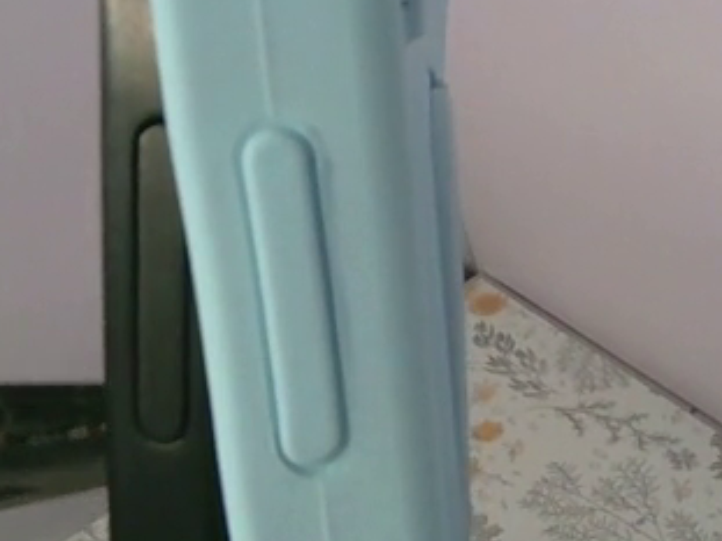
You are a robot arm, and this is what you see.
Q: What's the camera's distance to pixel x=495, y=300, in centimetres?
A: 80.3
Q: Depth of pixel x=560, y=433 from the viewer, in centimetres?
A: 66.7
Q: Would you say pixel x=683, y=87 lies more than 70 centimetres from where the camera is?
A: no
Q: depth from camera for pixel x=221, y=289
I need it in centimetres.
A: 5.1
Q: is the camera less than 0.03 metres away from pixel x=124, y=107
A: no
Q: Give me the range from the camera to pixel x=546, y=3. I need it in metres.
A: 0.571
